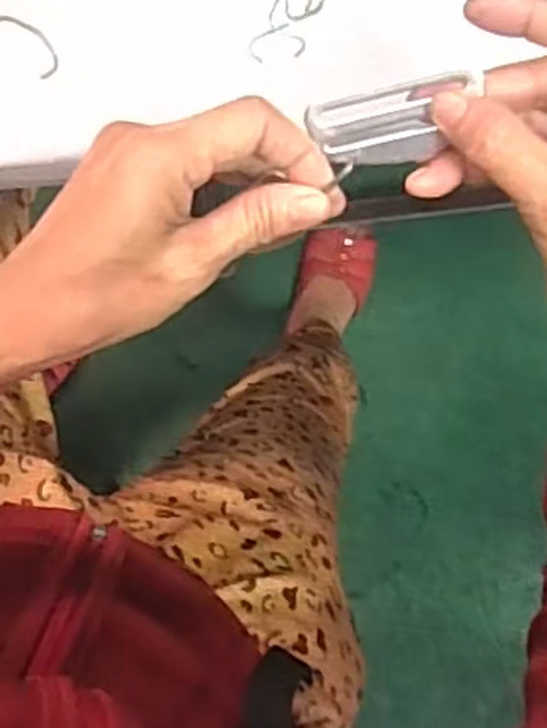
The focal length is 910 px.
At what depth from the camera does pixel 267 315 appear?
1.267 meters

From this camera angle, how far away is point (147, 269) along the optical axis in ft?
0.956

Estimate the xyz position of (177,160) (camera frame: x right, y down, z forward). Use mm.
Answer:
(-31, -66, 287)

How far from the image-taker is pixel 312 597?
0.538 metres

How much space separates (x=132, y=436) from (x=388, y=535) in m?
0.378

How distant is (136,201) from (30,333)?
5.5cm

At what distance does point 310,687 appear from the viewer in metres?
0.513

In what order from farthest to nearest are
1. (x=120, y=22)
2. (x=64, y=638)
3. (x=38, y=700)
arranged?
(x=120, y=22)
(x=64, y=638)
(x=38, y=700)

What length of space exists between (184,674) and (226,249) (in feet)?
0.681

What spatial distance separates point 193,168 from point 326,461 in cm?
43.6

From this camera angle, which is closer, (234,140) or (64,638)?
(234,140)

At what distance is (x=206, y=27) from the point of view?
1.439 ft

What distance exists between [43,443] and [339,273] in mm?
678

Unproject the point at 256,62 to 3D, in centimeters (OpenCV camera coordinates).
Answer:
(-0.9, -15.0, 44.4)

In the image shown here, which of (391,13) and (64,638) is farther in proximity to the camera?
(391,13)

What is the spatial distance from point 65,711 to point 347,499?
105.5 centimetres

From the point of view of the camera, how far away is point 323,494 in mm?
660

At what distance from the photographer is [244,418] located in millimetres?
710

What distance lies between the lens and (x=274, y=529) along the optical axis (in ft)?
1.803

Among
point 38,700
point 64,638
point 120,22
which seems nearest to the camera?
point 38,700

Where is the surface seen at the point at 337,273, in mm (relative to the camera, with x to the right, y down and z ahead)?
(78, -121, 1202)

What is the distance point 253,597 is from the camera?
1.655 feet
